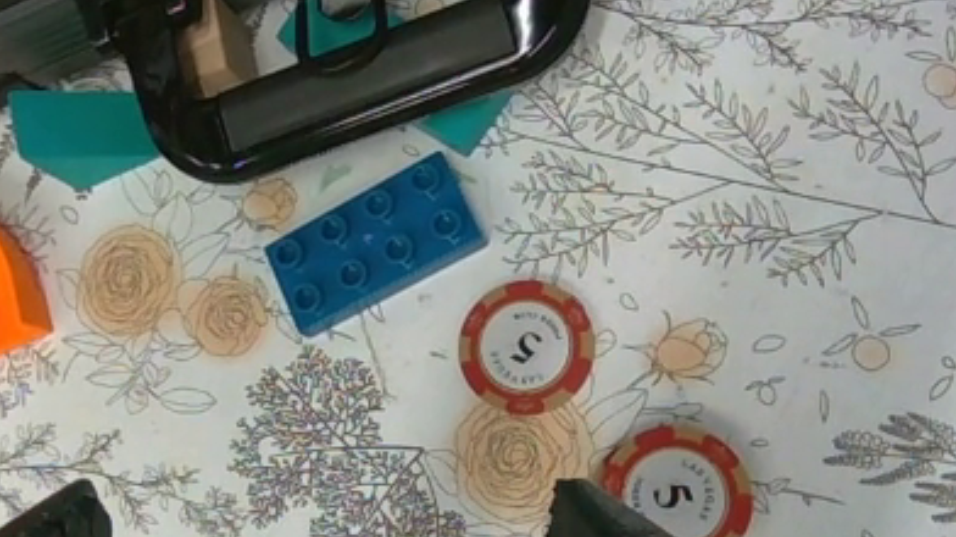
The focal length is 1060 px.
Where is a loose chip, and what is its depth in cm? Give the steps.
Location: (523, 345)
Edge pixels: (526, 281), (526, 416)
Size in pixels = 416 - 281 = 135 px
Real size ≈ 4.0 cm
Distance from the camera = focal length * real size / size in pixels = 1060 * 4.0 / 135 = 31.4 cm
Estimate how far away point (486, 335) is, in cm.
31.5
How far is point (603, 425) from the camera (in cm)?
30.1
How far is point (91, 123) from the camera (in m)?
0.356
